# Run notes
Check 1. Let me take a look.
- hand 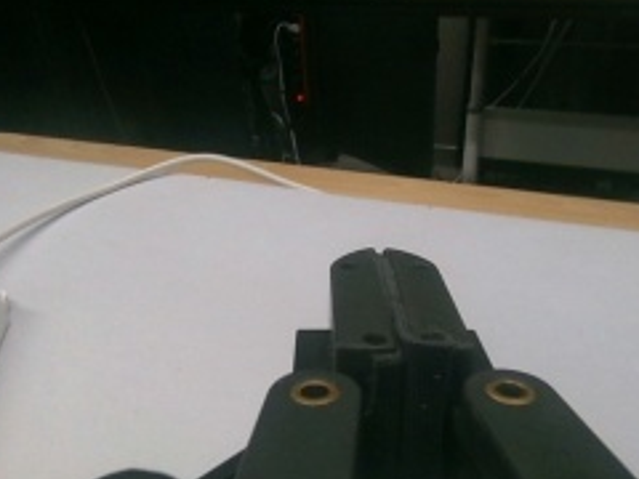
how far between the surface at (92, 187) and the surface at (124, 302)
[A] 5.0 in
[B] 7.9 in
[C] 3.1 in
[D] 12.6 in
B

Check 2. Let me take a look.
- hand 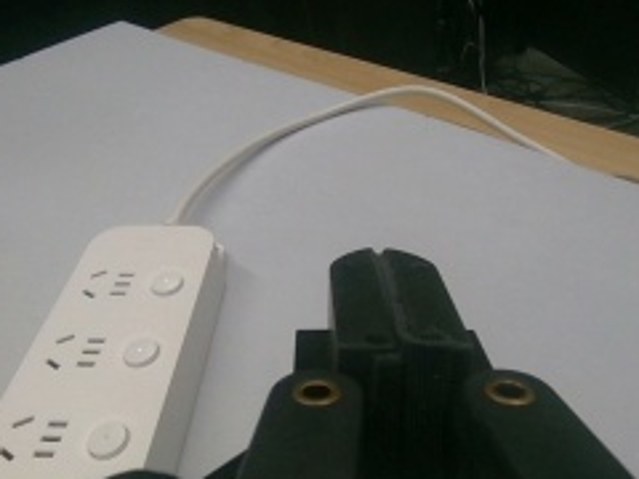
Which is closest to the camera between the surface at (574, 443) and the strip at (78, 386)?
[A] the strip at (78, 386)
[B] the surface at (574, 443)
B

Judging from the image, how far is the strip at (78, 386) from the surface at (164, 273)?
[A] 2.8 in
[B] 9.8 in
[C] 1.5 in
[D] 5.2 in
A

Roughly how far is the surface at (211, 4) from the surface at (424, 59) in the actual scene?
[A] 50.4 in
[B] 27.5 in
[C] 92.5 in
B

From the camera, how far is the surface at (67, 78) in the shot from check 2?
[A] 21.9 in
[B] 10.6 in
A

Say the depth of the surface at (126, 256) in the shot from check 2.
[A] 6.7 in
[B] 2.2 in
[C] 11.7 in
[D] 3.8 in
C

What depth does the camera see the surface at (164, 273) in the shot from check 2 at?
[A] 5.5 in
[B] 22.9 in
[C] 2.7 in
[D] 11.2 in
D

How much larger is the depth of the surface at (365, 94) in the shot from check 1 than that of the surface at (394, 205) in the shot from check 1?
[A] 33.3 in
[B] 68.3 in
B

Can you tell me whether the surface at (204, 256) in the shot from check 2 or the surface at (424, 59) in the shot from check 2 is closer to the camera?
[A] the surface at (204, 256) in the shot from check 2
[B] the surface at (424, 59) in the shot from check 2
A

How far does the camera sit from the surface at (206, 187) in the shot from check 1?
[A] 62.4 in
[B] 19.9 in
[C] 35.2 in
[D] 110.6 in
B

